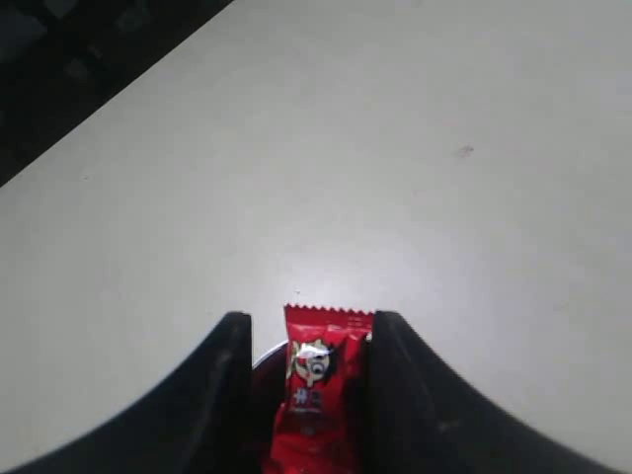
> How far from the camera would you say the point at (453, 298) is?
0.216 meters.
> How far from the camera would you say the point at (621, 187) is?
0.211 meters.
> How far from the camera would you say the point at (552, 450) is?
0.064 meters.
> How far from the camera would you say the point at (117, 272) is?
0.347 meters.
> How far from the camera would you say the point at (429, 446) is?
0.069 meters.
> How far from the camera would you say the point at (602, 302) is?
0.187 meters.
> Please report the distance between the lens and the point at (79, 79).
1.414 meters.
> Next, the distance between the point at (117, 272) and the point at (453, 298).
0.241 meters.
